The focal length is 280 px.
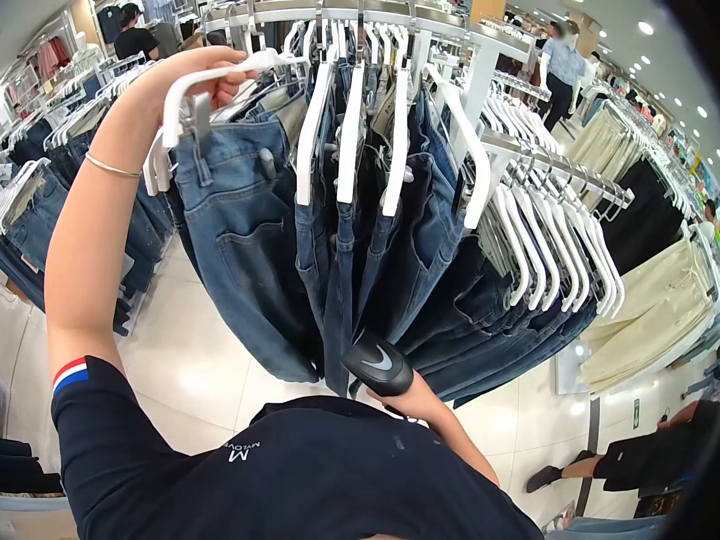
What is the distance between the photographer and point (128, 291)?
1103 mm

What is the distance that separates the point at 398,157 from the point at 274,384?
129.0cm

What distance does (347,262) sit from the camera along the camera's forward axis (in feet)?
1.033

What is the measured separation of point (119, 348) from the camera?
112.6 cm

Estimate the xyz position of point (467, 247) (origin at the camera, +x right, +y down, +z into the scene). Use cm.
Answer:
(23.2, -4.7, 56.3)

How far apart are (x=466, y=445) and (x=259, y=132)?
50.8 centimetres

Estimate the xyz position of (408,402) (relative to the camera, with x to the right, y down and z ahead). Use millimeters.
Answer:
(74, 187, 358)

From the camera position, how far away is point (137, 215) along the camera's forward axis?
1.061 meters

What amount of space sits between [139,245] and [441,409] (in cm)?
151.4

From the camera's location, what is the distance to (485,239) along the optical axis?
466 mm

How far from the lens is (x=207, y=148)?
0.205m

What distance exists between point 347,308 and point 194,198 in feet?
0.834

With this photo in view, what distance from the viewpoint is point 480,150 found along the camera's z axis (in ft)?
0.724

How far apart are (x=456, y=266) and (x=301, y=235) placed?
39.7 cm

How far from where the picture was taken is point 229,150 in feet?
0.744

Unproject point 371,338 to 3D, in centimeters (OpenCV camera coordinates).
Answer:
(1.8, 9.8, 38.9)

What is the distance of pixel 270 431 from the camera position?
0.846ft
